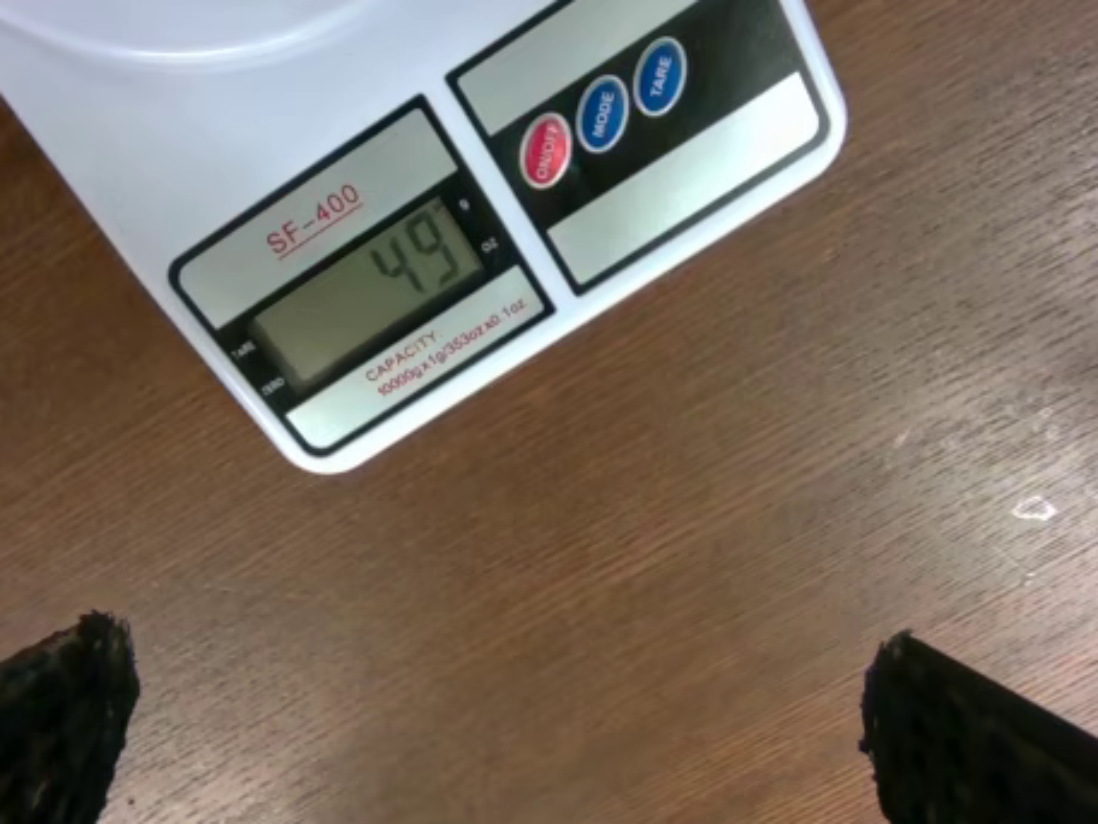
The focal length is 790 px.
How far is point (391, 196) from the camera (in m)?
0.170
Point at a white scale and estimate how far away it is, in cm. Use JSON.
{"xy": [398, 155], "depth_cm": 16.7}
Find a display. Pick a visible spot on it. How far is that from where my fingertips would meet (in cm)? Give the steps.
Where the fingertips would meet: pixel (506, 673), depth: about 9.5 cm
Display: pixel (412, 261), depth: about 17.5 cm
Ahead = object depth - fingertip depth = 17.5 - 9.5 = 8.0 cm
Right of the fingertips: about -2.2 cm
Down from the fingertips: about -6.4 cm
Straight-line distance = sqrt(ahead^2 + right^2 + down^2) = sqrt(8.0^2 + (-2.2)^2 + (-6.4)^2) = 10.5 cm
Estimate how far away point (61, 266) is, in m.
0.190
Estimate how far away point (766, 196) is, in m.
0.179
